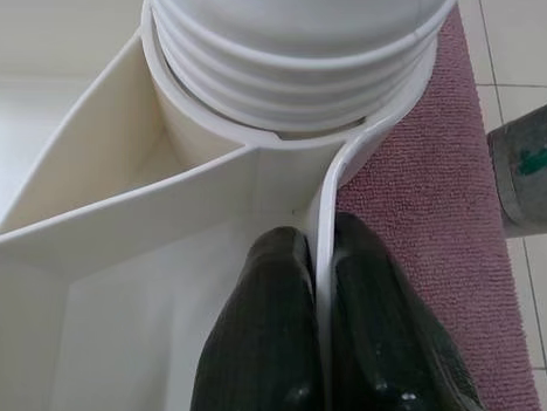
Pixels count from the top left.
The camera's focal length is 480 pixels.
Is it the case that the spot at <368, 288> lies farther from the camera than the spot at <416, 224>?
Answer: No
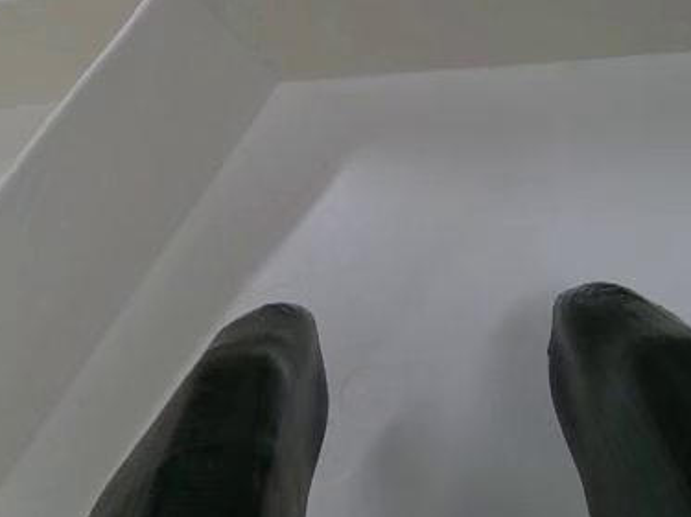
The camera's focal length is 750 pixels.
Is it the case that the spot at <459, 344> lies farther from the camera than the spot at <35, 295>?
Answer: No
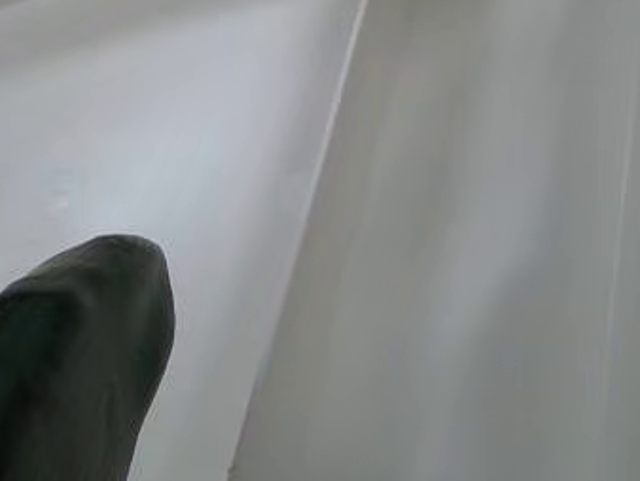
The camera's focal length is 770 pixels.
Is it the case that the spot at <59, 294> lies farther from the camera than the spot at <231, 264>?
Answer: No
